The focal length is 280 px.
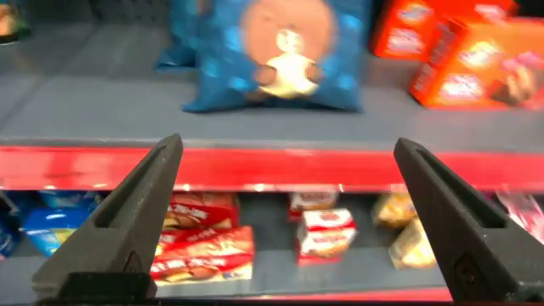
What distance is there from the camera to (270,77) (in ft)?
0.898

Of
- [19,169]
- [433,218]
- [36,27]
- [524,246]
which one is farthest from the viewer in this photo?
[36,27]

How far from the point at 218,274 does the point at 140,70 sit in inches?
16.07

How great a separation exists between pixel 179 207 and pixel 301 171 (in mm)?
381

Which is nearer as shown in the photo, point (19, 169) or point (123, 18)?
point (19, 169)

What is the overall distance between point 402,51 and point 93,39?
1.585 feet

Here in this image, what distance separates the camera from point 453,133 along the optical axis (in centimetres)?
31.8

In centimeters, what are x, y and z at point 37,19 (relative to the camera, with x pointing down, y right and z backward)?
(-21.1, -37.1, -44.0)

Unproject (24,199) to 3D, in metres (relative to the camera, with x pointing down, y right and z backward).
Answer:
(0.100, -0.526, -0.588)

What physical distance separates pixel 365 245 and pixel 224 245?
0.343 m

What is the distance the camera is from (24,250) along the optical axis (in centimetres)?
57.1

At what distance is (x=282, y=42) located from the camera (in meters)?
0.263

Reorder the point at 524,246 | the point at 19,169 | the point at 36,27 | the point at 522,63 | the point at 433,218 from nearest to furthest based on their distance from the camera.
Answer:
the point at 524,246
the point at 433,218
the point at 19,169
the point at 522,63
the point at 36,27

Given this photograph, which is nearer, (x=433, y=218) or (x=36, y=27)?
(x=433, y=218)

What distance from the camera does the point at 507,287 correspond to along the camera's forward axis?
0.064 m

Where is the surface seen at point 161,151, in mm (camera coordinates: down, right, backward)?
(0, -43, -108)

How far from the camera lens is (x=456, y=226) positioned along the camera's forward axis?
0.083 meters

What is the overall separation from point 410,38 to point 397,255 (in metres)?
0.450

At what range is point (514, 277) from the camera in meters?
0.063

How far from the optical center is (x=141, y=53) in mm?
396

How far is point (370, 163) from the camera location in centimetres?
29.0

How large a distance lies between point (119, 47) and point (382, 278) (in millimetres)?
670
